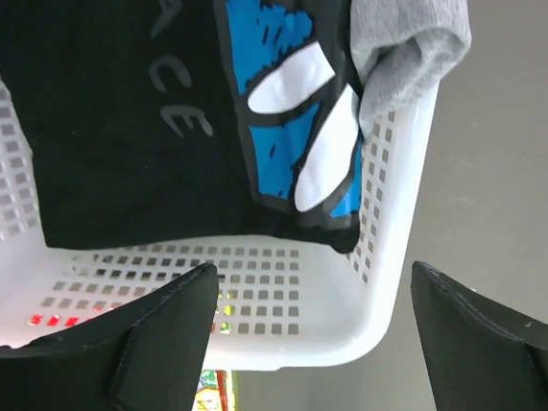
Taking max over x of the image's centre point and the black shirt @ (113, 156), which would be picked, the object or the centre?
The centre.
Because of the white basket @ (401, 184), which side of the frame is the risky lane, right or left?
Right.
